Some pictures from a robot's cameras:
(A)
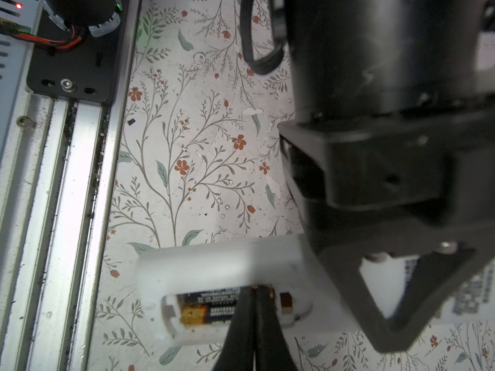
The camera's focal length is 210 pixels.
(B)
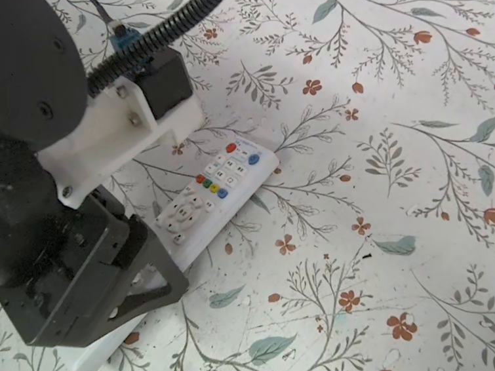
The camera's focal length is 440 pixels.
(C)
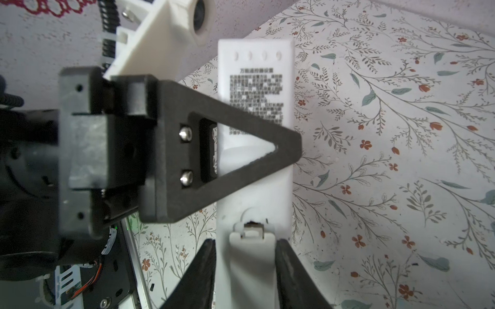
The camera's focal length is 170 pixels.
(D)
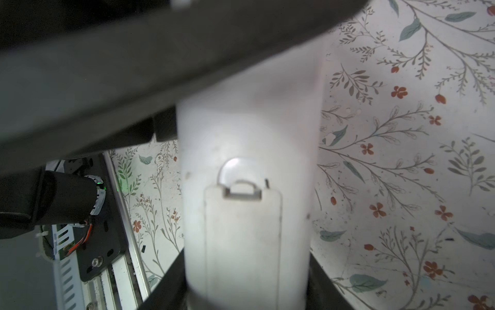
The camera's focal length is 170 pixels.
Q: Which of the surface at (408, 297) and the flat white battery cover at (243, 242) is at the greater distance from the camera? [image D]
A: It would be the surface at (408, 297).
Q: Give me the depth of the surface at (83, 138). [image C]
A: Its depth is about 6.1 centimetres.
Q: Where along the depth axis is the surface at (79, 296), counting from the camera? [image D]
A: Looks like 23.0 centimetres.
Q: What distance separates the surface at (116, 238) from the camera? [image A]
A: It's roughly 21.8 centimetres from the lens.
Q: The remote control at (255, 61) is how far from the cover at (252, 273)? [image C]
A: About 10.6 centimetres, straight-line.
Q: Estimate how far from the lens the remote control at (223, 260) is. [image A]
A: The remote control at (223, 260) sits about 9.5 centimetres away.
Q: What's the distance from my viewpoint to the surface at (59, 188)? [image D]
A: Depth: 21.2 centimetres.
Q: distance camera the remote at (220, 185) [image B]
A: About 32.7 centimetres from the camera.
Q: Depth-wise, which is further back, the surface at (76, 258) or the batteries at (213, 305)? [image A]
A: The surface at (76, 258) is more distant.
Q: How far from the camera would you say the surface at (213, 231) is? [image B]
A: It's about 31.5 centimetres away.
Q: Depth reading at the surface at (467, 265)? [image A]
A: 6.7 centimetres or so.
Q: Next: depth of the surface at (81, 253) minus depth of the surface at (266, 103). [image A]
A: Just about -7.9 centimetres.
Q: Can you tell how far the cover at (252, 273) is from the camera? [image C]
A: It's roughly 8.7 centimetres from the lens.
